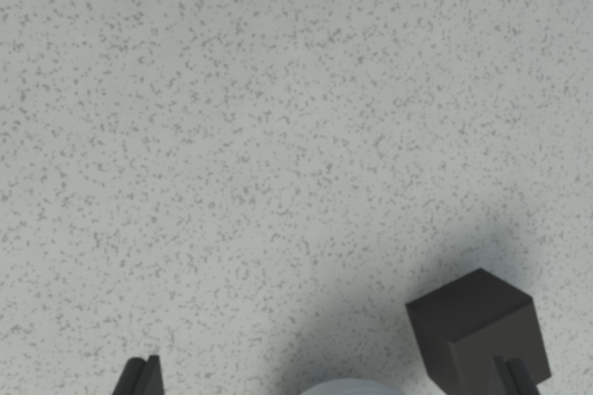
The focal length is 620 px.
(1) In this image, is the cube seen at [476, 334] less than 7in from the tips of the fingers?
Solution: yep
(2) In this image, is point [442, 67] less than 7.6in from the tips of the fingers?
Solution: yep
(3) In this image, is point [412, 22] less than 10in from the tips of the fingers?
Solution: yep
